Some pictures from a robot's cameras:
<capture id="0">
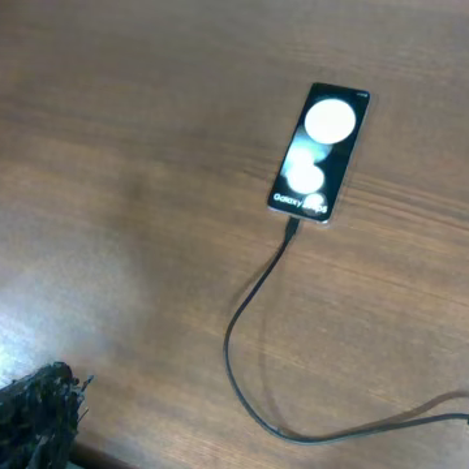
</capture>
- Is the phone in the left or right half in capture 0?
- Right
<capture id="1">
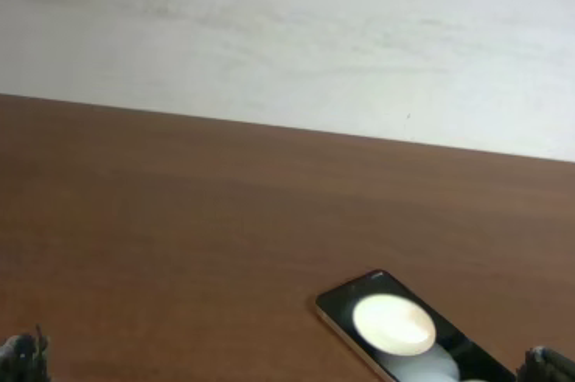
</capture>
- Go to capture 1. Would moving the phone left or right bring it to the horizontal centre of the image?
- Left
